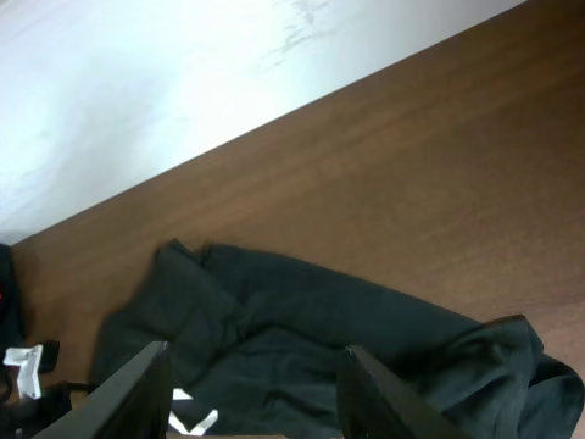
- Looking at this photo, what's the depth of pixel x=416, y=238? Measure in cm.
- 55.6 cm
- When you look at this photo, can you tell me which of the two, pixel x=222, y=294 or pixel x=183, y=170, is positioned farther away from the camera that took it?
- pixel x=183, y=170
- Pick the nearer of pixel x=438, y=317 and pixel x=216, y=290.
- pixel x=438, y=317
- Find the depth of pixel x=362, y=214. Measure in cm.
- 58.8 cm
- Give an estimate of the distance between pixel x=438, y=317 and pixel x=183, y=170. Measure in cm.
- 47.2 cm
- Tell me the distance between the camera and pixel x=567, y=201. Measure in cm.
- 52.6 cm
